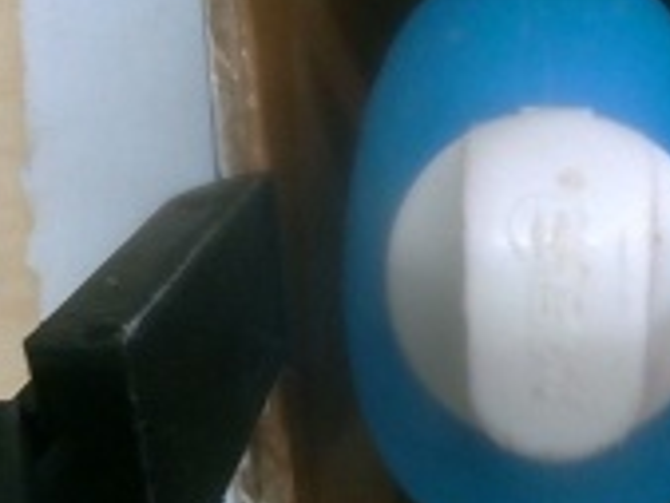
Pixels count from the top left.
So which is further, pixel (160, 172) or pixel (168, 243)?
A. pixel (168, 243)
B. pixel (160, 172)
B
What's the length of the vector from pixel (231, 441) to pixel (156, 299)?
2.0 centimetres
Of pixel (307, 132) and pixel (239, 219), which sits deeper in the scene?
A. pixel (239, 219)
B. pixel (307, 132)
B
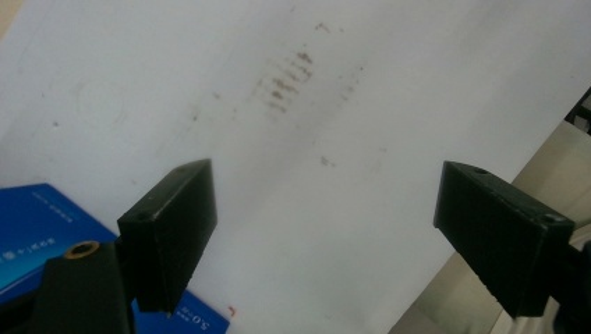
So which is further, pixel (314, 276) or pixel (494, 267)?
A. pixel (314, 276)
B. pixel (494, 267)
A
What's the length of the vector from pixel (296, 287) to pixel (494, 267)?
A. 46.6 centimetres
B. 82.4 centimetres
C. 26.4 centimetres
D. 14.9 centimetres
C
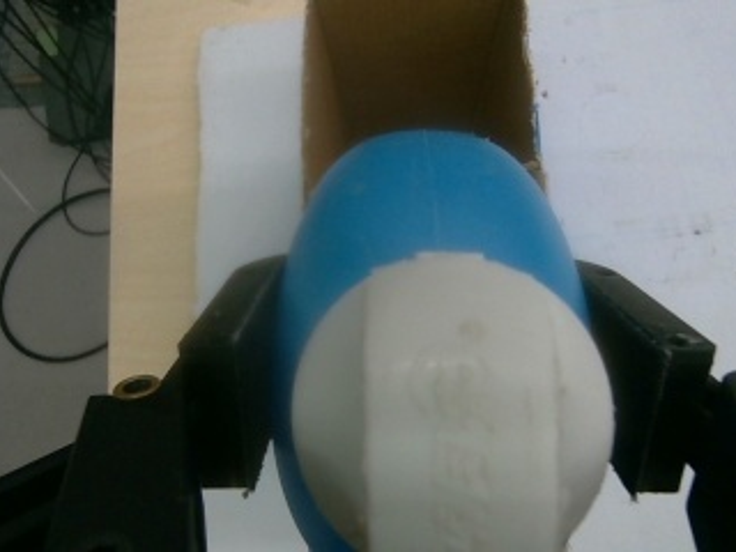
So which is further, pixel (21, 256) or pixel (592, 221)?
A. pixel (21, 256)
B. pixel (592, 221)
A
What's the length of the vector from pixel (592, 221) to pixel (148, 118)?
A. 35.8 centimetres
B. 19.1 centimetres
A
